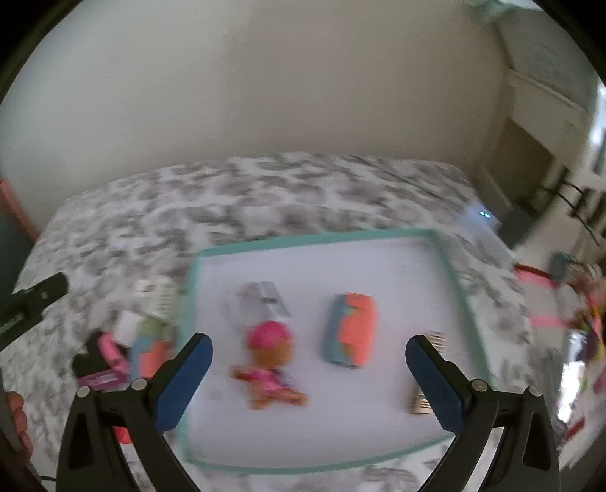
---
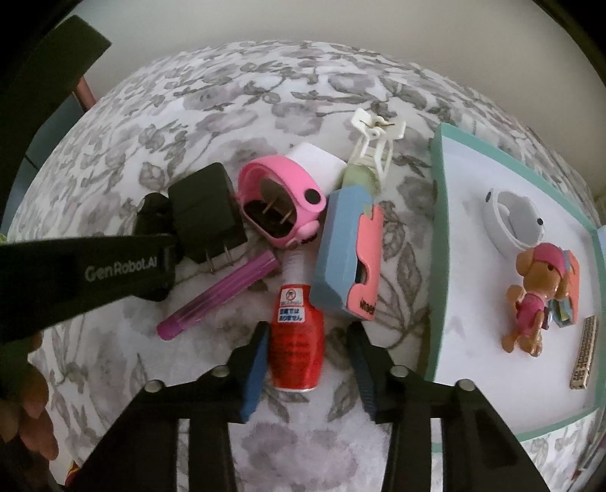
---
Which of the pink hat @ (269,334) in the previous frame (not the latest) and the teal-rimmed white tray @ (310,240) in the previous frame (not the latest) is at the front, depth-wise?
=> the pink hat
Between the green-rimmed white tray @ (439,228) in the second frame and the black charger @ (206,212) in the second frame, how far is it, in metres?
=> 0.14 meters
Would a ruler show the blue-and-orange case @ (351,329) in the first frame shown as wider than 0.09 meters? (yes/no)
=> no
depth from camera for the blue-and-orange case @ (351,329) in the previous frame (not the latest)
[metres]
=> 0.21 meters
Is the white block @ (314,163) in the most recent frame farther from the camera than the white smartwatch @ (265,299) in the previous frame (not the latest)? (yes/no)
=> no
